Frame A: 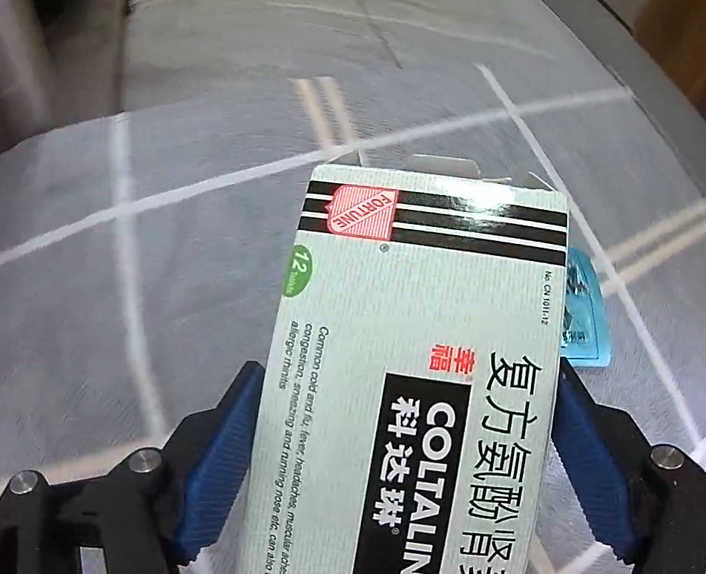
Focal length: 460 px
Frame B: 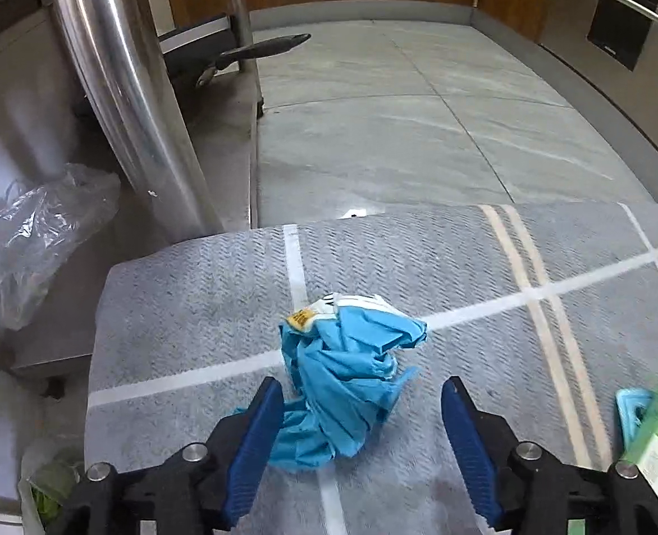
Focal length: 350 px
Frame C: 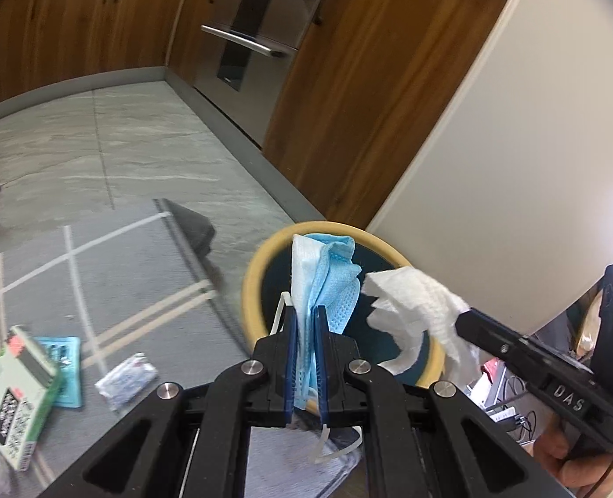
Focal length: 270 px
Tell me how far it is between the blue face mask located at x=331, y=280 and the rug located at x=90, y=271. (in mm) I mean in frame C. 271 mm.
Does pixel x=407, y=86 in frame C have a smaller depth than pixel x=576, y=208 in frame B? No.
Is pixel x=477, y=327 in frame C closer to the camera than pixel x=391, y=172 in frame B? Yes.
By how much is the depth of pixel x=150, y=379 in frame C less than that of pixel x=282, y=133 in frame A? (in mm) 55 mm.
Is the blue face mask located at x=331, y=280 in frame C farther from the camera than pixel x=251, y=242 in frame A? No.
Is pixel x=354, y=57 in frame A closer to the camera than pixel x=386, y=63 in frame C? No.
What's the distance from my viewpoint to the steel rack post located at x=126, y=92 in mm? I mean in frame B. 113 mm.
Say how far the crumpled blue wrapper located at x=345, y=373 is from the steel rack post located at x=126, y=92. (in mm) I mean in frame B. 143 mm.
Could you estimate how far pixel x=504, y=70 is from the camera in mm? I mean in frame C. 208 mm.
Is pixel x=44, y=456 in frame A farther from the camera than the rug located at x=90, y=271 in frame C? No.
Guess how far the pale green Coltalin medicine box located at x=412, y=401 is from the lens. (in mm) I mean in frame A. 98 mm.
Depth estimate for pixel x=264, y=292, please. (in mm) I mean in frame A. 204 mm.
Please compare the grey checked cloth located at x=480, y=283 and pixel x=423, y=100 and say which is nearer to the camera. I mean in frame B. The grey checked cloth located at x=480, y=283.
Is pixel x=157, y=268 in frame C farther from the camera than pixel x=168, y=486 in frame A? Yes.
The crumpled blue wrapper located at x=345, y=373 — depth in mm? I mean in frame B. 112 mm.
